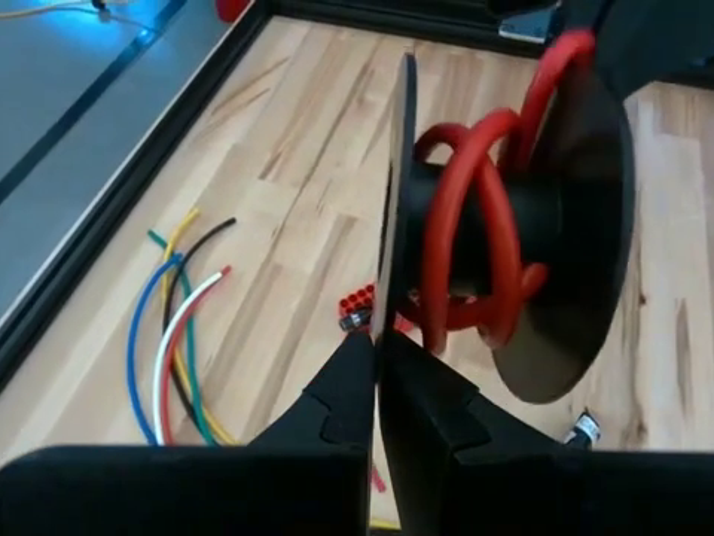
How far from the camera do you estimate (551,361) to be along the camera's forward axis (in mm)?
107

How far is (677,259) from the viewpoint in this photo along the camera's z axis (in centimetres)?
41.4

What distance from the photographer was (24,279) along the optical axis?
53.22 inches

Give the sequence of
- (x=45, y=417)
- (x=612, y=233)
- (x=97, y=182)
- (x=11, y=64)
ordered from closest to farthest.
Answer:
(x=612, y=233) < (x=45, y=417) < (x=97, y=182) < (x=11, y=64)

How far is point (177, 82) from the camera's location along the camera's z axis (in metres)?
1.830

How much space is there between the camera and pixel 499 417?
66 millimetres

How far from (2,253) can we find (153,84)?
85.1 centimetres

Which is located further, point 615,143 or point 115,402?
point 115,402

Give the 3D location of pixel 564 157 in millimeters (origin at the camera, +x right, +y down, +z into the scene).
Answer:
(45, -24, 110)

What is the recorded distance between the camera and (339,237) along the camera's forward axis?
1.384ft

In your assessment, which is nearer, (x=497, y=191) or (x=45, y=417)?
(x=497, y=191)

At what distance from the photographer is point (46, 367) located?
1.151 feet

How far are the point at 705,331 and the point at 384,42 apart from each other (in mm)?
438

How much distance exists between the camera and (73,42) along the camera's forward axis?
6.475 ft

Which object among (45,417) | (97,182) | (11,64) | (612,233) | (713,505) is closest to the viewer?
(713,505)

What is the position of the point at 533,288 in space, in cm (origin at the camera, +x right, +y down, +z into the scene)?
(3.9, 0.5, 11.1)

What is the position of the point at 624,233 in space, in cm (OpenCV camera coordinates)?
(4.8, -0.6, 9.1)

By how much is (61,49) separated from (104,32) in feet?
0.646

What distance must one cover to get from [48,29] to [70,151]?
83.6 centimetres

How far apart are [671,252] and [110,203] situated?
488 millimetres

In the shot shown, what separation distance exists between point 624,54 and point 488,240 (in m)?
0.046

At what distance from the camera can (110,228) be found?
0.416 meters

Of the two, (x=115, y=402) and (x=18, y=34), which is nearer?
(x=115, y=402)
